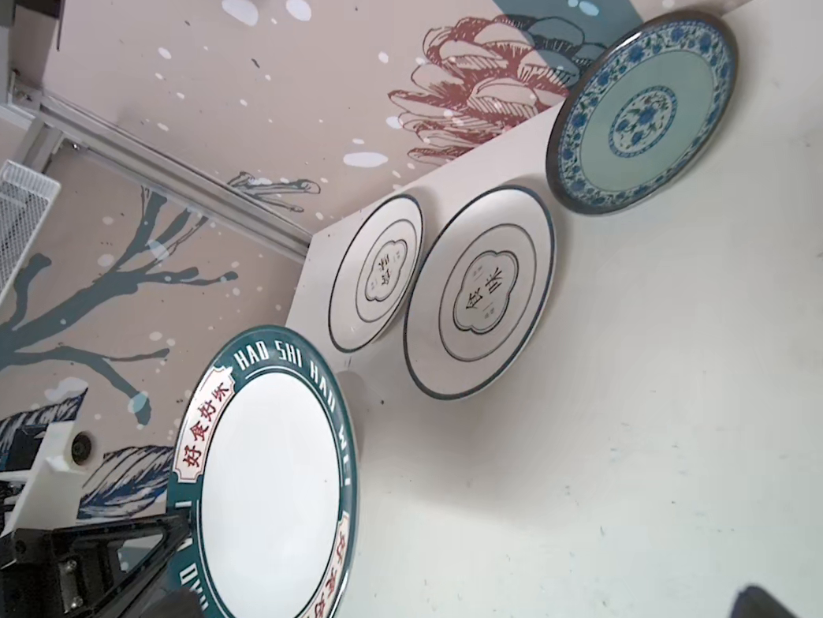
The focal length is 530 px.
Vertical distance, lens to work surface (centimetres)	27
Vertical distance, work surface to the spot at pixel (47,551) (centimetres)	22
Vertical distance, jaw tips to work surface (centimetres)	20
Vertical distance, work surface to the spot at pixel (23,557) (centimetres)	23
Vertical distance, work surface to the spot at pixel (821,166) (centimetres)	0
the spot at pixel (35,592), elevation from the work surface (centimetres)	22
